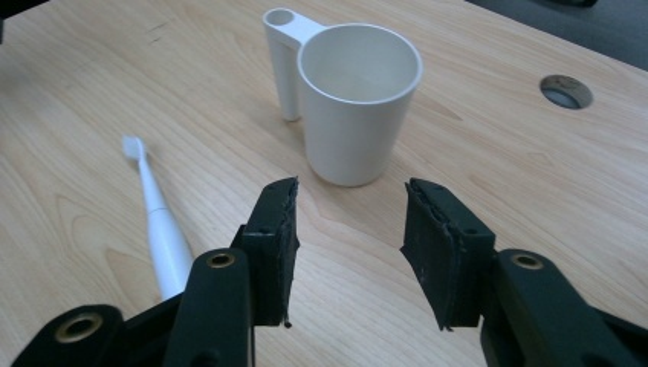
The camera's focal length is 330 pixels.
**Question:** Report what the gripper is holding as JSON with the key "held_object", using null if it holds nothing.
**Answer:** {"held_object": null}

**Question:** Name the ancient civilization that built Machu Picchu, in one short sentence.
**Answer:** The Inca built Machu Picchu.

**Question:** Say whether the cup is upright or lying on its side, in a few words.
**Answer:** It is upright

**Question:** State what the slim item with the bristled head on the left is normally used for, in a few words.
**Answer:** Cleaning teeth

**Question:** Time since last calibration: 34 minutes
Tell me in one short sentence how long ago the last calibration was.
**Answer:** The last calibration was 34 minutes ago.

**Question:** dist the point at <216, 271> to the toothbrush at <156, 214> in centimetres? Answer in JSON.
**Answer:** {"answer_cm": 19.2}

